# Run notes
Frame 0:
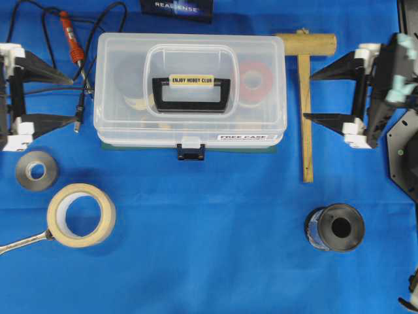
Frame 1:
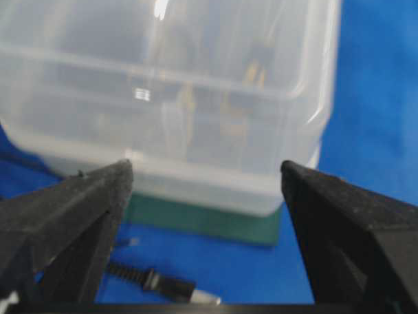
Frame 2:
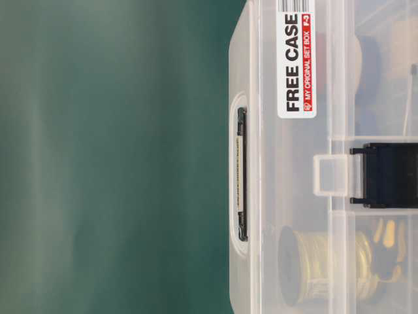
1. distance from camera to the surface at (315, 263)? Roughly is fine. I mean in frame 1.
0.13 m
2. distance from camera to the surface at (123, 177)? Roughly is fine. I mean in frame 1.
0.15 m
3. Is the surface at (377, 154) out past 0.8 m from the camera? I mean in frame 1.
No
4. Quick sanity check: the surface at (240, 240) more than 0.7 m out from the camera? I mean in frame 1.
No
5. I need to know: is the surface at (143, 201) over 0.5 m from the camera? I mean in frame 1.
No
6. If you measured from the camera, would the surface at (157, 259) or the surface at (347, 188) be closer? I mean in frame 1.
The surface at (347, 188)
